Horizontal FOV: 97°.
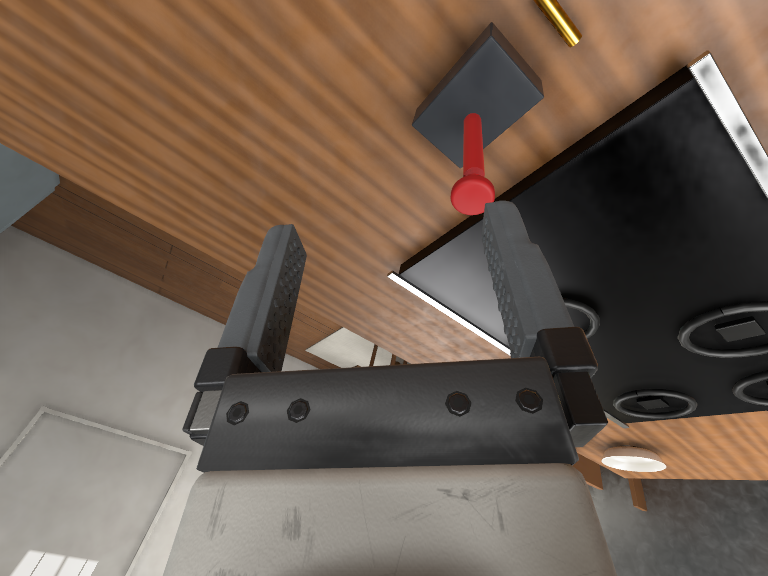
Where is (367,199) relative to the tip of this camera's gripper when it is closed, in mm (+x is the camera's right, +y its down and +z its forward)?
(-35, -153, 543)

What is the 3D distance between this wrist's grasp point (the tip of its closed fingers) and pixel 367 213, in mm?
588

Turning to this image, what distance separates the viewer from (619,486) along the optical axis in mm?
2561

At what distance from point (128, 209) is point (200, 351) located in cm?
289.7

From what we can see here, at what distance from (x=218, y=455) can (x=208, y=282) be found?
3264 millimetres

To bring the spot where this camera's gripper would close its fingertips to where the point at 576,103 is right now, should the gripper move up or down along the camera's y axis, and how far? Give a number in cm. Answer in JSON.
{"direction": "up", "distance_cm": 23.1}

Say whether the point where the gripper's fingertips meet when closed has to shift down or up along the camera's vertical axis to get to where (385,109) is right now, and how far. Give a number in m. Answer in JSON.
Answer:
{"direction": "up", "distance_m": 0.254}

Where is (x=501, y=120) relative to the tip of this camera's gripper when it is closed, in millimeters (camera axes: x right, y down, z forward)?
(154, -200, 322)

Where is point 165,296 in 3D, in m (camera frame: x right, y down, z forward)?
(-2.160, 0.084, 3.356)

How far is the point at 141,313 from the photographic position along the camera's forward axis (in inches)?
125.90

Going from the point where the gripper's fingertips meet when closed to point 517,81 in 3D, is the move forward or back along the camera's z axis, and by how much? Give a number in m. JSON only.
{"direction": "forward", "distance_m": 0.282}

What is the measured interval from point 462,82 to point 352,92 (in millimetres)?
177

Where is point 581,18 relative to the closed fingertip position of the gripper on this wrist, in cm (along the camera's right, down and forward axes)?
(22.8, -29.2, 26.7)

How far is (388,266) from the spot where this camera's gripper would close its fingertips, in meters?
0.693

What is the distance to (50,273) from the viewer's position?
2918 mm

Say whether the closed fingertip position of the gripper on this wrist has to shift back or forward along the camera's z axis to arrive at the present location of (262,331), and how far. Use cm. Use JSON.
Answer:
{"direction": "back", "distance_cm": 3.3}

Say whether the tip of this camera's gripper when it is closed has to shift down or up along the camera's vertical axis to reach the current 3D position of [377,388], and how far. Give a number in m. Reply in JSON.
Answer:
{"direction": "down", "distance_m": 0.042}

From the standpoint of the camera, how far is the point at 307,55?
487 mm

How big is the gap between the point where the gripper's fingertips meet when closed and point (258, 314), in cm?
5.7

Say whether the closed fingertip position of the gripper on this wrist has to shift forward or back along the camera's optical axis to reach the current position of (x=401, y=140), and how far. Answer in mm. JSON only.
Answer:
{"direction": "forward", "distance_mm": 431}
